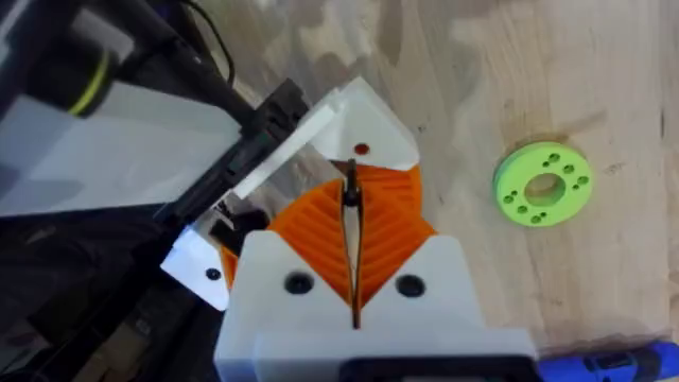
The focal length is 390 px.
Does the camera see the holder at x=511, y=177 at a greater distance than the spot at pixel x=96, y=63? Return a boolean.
true
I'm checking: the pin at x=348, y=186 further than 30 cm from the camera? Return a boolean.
false
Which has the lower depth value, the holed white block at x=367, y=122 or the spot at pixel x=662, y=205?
holed white block at x=367, y=122
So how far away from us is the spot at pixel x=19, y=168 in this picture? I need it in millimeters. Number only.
118
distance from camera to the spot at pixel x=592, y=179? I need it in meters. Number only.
0.388
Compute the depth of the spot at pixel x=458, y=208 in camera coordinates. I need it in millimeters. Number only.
421
